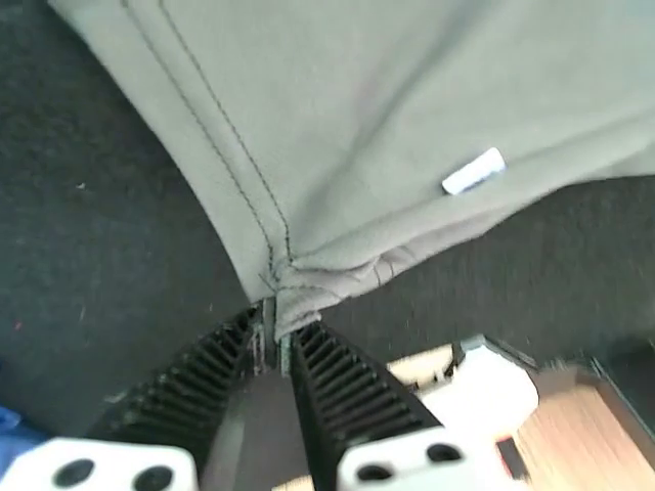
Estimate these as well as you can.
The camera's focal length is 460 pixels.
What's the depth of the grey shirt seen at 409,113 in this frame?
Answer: 146 mm
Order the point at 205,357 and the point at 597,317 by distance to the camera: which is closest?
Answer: the point at 205,357
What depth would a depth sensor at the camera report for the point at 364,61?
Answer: 140 mm
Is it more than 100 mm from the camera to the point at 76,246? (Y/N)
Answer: Y
